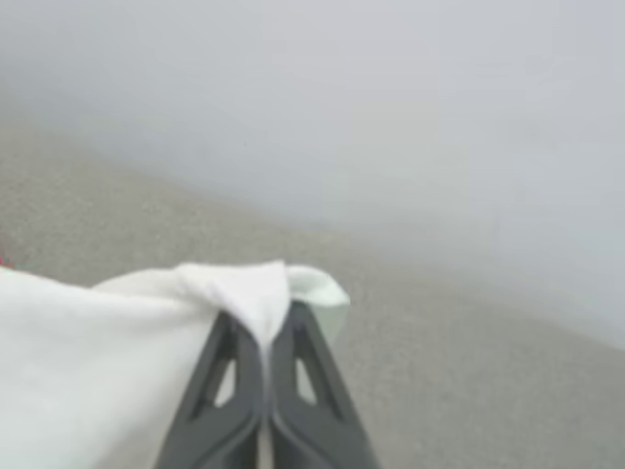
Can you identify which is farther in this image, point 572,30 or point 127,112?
point 127,112

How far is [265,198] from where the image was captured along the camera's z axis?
25.49 inches

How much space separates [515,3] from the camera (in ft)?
1.66

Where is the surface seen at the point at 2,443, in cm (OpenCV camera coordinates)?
(-5.9, 4.0, 12.1)

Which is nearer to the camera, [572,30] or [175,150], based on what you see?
[572,30]

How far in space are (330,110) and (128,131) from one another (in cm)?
20.3

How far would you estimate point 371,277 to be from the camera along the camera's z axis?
46.4cm

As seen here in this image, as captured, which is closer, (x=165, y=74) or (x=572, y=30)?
(x=572, y=30)

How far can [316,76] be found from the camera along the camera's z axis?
570 millimetres

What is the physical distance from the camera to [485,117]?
55.5 cm

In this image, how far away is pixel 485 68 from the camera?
0.53m

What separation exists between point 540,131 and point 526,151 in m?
0.02

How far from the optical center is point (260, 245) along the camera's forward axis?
18.10 inches

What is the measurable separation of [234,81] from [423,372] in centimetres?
31.8

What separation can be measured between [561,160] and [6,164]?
0.43 m

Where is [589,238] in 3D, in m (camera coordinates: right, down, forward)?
(0.234, 0.004, 0.587)

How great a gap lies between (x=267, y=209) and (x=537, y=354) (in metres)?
0.30

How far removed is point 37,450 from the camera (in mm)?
117

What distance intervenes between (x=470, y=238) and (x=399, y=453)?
12.13 inches

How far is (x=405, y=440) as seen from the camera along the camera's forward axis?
13.83 inches

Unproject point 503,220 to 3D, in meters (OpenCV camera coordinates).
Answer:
(0.165, -0.011, 0.598)
